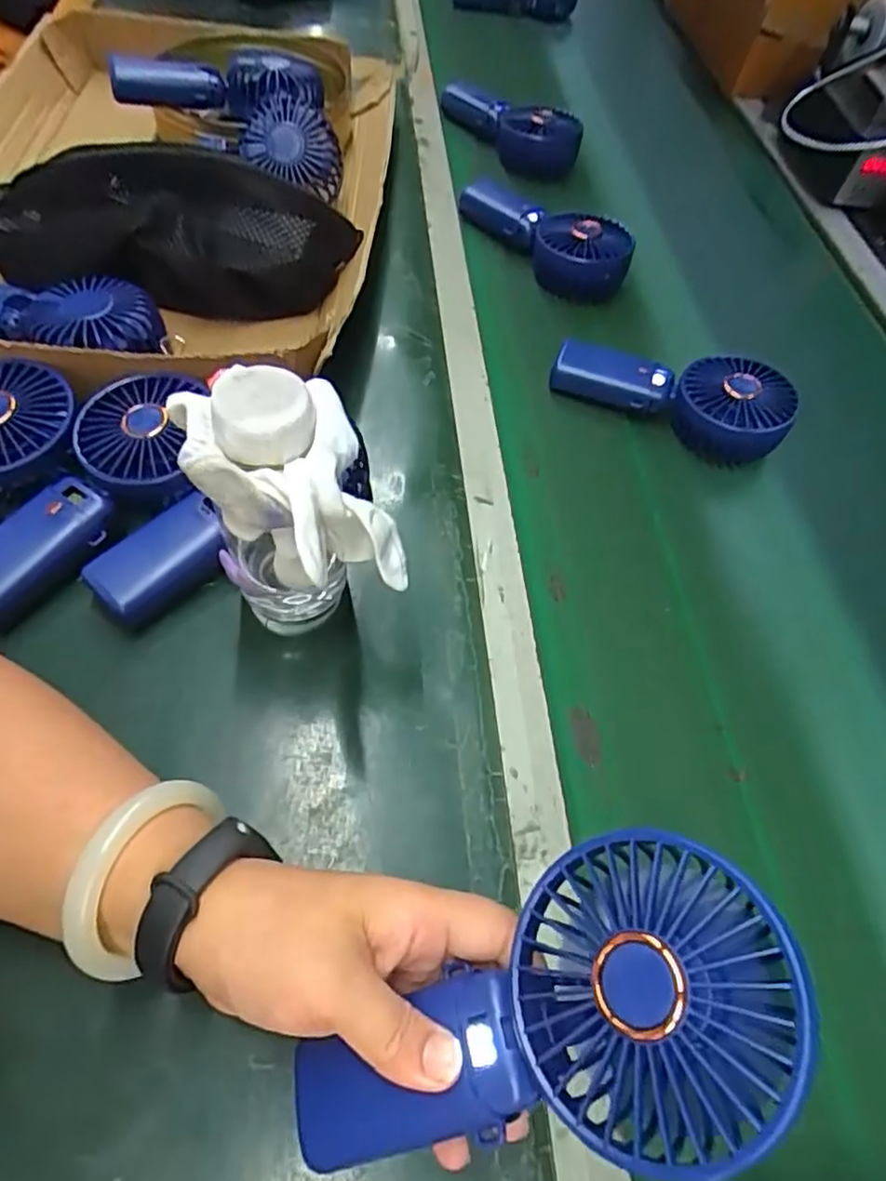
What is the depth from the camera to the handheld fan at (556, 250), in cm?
64.2
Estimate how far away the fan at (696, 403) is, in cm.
53.5
